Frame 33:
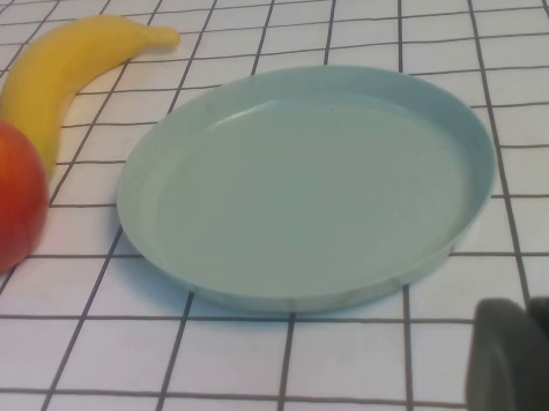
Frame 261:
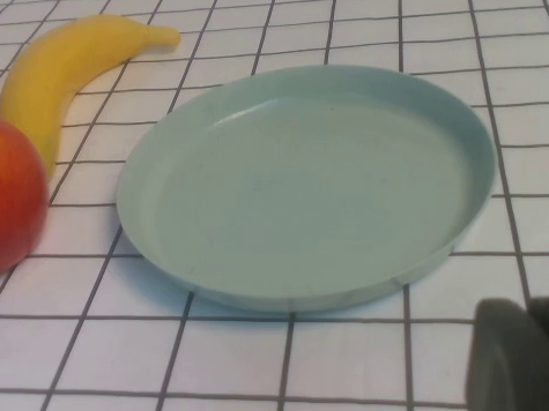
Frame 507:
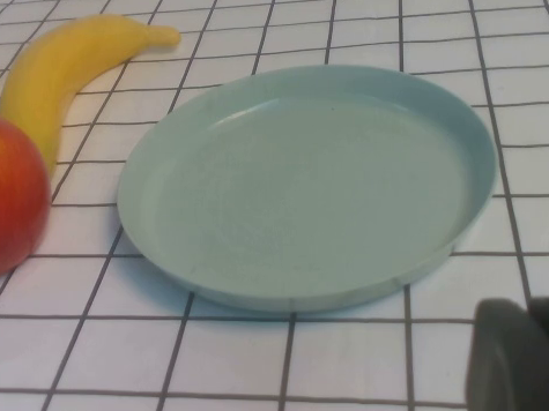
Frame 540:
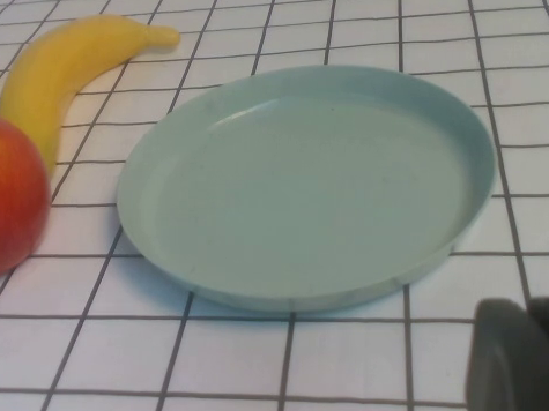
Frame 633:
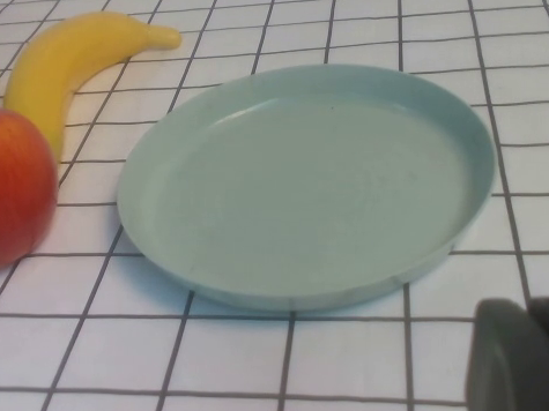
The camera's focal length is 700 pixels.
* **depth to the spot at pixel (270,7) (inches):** 21.9
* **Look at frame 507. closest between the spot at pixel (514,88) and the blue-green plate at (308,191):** blue-green plate at (308,191)
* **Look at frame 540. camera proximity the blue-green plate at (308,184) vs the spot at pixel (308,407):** spot at pixel (308,407)
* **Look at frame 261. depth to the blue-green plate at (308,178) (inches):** 14.7
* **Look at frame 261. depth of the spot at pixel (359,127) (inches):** 15.9
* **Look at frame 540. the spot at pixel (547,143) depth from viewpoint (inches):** 14.9
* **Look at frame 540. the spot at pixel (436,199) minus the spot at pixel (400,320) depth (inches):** 2.1
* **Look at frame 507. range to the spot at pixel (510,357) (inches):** 3.7
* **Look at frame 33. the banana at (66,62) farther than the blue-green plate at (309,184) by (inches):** 3.1
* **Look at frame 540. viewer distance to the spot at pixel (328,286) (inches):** 12.3
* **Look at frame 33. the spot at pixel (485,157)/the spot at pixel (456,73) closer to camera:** spot at pixel (485,157)
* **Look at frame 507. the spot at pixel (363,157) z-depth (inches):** 15.1
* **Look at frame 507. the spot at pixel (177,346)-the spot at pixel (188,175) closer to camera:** spot at pixel (177,346)
